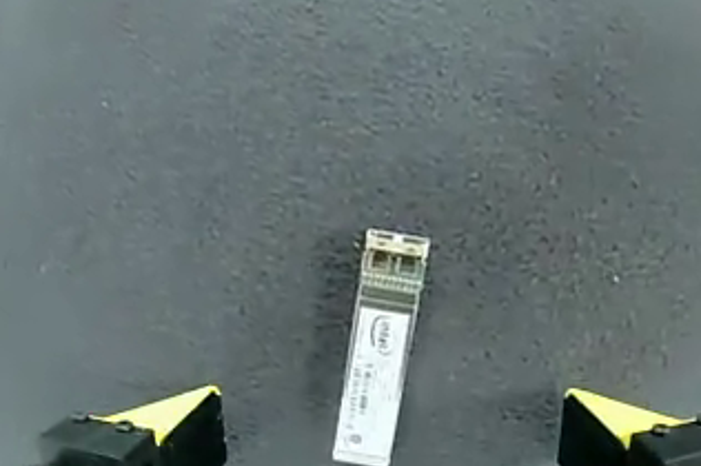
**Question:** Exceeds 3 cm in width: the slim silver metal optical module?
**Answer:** No.

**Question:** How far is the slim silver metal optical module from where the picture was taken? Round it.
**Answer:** Approx. 10 cm.

